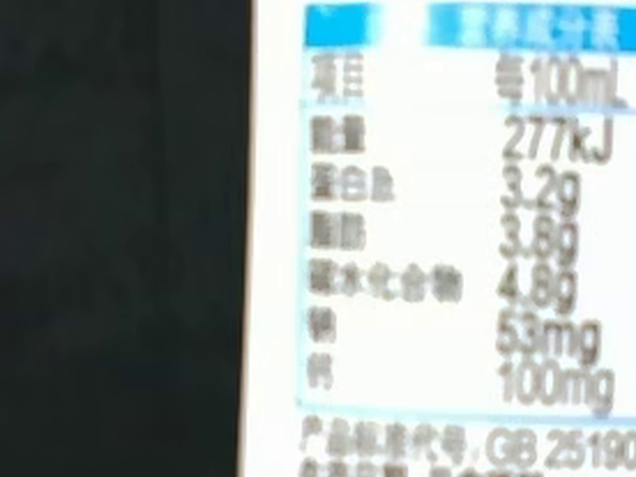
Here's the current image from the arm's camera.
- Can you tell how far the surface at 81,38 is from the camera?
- 23.9 centimetres
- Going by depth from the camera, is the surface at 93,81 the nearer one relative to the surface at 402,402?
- No
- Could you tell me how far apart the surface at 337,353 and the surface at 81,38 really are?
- 16.3 centimetres
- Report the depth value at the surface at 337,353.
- 8.7 centimetres
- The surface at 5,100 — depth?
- 24.0 centimetres
